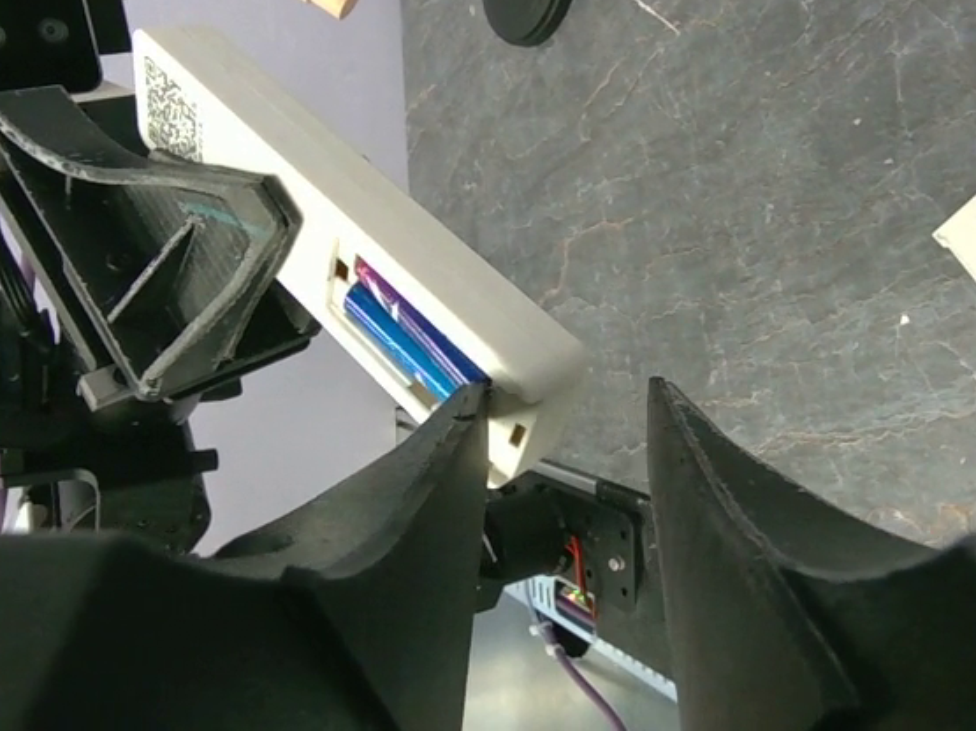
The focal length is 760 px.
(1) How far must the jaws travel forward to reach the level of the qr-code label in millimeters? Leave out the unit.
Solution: 81
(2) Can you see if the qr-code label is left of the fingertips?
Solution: Yep.
